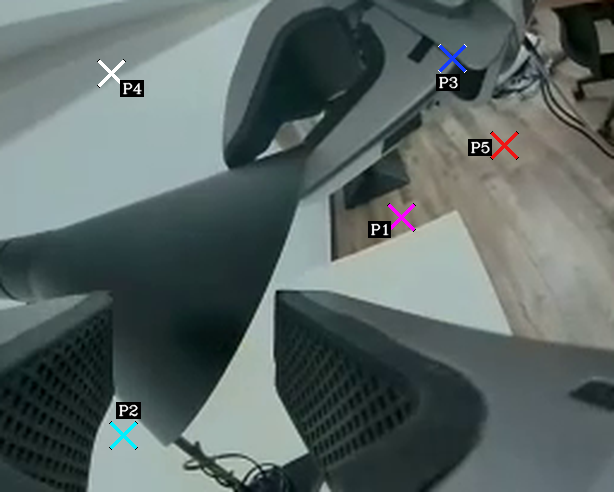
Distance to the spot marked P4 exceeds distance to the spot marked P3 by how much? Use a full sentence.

From the viewpoint, the spot marked P4 is farther than the spot marked P3 by approximately 68.4cm.

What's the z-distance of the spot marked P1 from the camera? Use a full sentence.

Along the camera's viewing axis, the spot marked P1 is 195.0cm out.

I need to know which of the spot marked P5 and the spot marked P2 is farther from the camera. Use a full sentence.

Of the spot marked P5 and the spot marked P2, the one sitting further away is the spot marked P5.

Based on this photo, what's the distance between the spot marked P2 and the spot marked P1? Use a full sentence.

The actual distance between the spot marked P2 and the spot marked P1 is close to 163.9cm.

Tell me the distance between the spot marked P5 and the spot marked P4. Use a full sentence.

A string stretched from the spot marked P5 to the spot marked P4 would measure 184.5cm.

